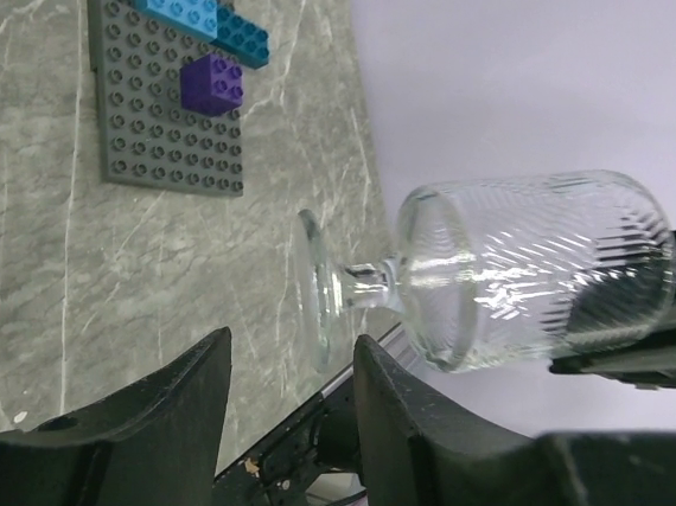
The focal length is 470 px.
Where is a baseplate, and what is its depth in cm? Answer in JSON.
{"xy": [158, 145], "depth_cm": 35.1}
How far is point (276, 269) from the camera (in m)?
0.48
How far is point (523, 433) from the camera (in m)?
0.69
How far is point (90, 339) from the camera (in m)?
0.33
